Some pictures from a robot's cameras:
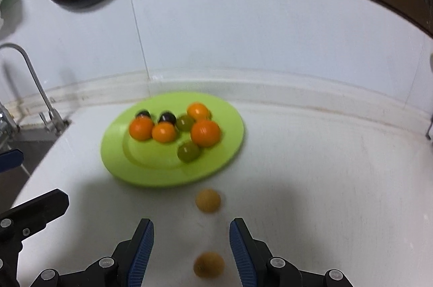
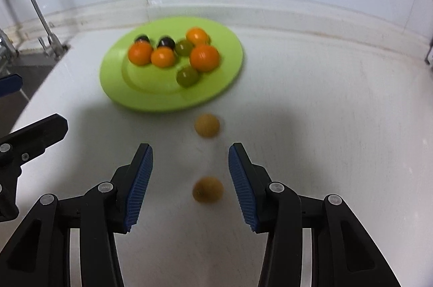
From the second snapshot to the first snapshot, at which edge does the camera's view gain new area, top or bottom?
top
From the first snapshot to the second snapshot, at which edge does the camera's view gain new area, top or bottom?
bottom
